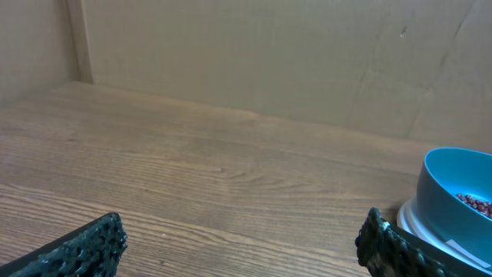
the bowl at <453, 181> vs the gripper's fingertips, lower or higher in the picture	higher
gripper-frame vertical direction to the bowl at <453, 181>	down
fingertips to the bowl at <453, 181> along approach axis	21.9 cm
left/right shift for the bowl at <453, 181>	right by 29.4 cm
